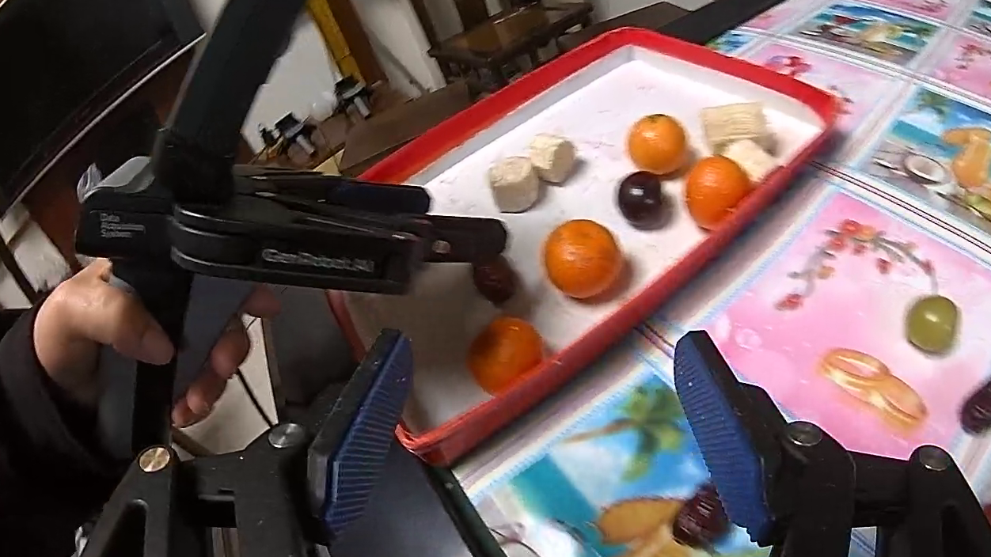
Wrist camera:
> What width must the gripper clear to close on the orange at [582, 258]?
approx. 3.5 centimeters
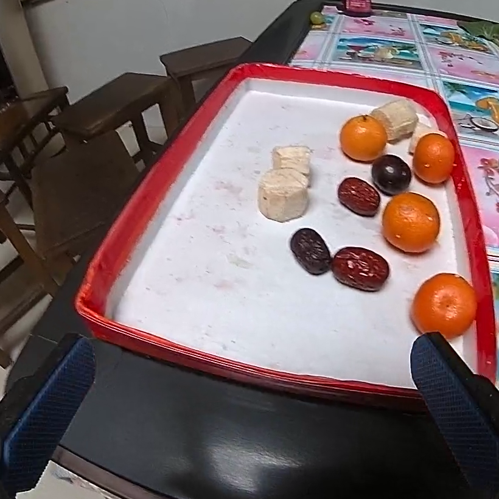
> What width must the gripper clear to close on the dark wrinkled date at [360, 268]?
approx. 2.2 centimeters
